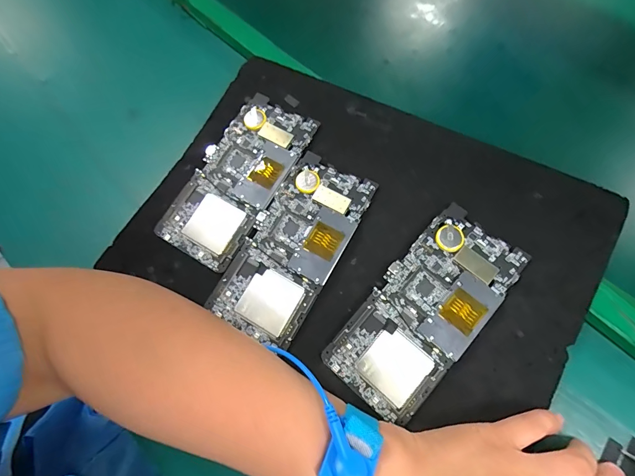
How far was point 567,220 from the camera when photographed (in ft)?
0.843

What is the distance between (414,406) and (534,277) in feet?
0.418

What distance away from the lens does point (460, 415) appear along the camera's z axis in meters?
0.230

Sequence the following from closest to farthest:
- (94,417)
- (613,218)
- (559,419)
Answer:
(559,419) < (613,218) < (94,417)

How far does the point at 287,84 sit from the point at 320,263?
17.4 centimetres

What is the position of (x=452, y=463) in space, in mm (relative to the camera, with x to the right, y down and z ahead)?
(77, 128, 195)

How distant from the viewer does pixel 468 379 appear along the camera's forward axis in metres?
0.238

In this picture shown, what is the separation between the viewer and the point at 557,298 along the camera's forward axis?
0.246m

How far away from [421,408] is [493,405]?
1.91 inches

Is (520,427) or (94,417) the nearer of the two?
(520,427)

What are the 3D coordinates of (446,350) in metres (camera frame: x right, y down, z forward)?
(0.090, 0.079, 0.239)

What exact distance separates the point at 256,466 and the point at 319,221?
0.168 metres

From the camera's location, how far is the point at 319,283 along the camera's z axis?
0.860ft

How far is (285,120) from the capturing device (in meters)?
0.305

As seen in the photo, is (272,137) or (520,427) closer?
(520,427)

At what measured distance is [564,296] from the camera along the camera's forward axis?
0.803 ft

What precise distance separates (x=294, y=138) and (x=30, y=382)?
24.1 centimetres

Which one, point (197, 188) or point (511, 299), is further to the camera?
point (197, 188)

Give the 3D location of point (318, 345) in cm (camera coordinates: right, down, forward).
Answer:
(0.1, 8.0, 25.4)

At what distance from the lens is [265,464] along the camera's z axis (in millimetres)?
180

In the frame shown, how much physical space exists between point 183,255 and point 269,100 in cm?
15.8

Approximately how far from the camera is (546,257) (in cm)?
25.1

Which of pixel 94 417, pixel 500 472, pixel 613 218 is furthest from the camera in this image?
pixel 94 417
